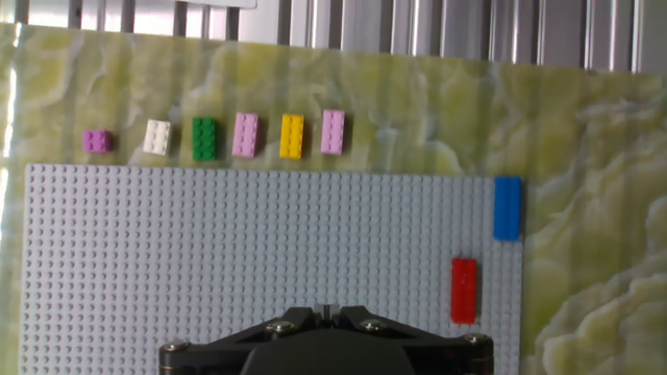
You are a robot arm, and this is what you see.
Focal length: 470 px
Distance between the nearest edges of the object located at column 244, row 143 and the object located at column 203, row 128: 12 millimetres
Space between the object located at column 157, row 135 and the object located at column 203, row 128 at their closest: 17 millimetres
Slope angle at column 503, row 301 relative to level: 1 deg
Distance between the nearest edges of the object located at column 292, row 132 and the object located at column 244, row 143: 17 millimetres
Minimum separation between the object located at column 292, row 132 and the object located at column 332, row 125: 14 millimetres
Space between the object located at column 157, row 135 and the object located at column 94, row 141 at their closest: 26 millimetres
